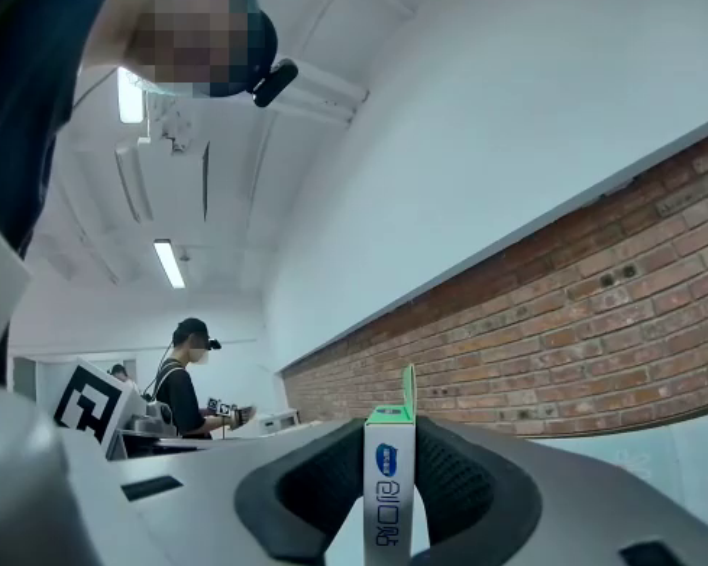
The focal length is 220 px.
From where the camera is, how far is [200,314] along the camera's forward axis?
371.7 centimetres

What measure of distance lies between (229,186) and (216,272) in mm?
1878

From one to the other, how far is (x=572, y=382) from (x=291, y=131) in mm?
2389

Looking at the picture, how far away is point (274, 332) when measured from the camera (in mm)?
3335

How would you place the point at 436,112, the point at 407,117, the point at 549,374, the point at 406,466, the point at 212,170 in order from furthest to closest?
the point at 212,170
the point at 407,117
the point at 436,112
the point at 549,374
the point at 406,466

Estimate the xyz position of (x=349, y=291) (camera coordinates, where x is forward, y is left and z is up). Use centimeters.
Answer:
(130.2, 2.7, -5.1)

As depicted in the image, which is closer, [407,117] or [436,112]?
[436,112]

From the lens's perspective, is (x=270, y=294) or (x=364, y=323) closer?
(x=364, y=323)

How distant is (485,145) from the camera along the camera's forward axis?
588mm

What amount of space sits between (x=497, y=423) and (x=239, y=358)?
4126mm

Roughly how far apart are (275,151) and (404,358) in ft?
6.727

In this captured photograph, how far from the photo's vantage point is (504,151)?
1.753 ft

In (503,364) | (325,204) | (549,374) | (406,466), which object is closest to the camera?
(406,466)

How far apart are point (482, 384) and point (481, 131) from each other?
0.926 m

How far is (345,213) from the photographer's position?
4.553 ft

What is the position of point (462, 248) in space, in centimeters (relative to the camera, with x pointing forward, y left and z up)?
(66.7, -35.5, 12.3)

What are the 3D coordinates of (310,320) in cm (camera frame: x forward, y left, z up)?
(188.9, 38.1, -32.1)

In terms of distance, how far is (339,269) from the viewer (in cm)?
142.4

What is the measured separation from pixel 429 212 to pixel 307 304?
4.702 ft

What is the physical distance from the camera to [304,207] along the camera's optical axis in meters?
2.118

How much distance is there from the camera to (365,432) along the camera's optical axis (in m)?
0.087

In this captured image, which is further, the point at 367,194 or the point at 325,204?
the point at 325,204

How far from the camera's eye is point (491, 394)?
64.3 centimetres
